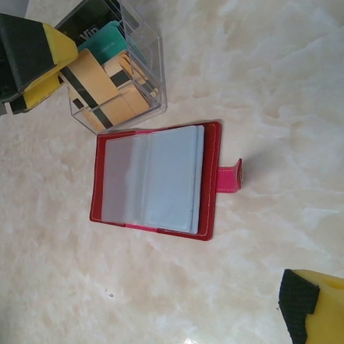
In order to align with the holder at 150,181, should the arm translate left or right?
Right

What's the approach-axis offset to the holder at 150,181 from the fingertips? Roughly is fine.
Approximately 8 in

